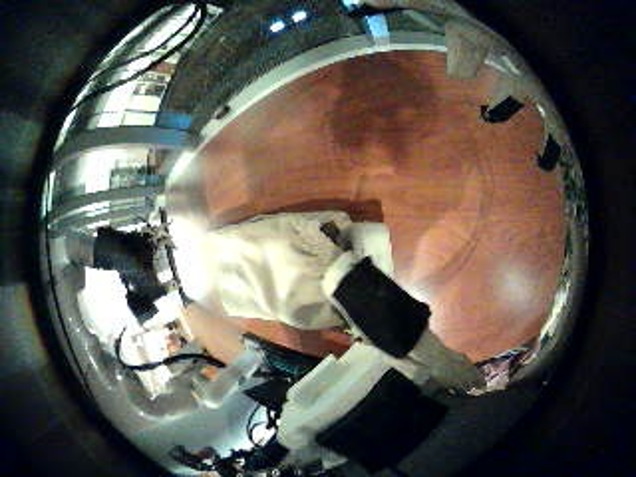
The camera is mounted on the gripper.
- Which of point x=418, y=140 or point x=189, y=227 is the shorter distance from the camera?
- point x=418, y=140
- What's the depth to point x=386, y=233?
- 0.164 m
- Tell me the distance from the viewpoint to point x=358, y=120.
- 0.183 m
- How far does point x=386, y=233 sit from point x=189, y=227?
- 0.641 m
- Depth estimate for point x=422, y=227, please.
- 0.173 m
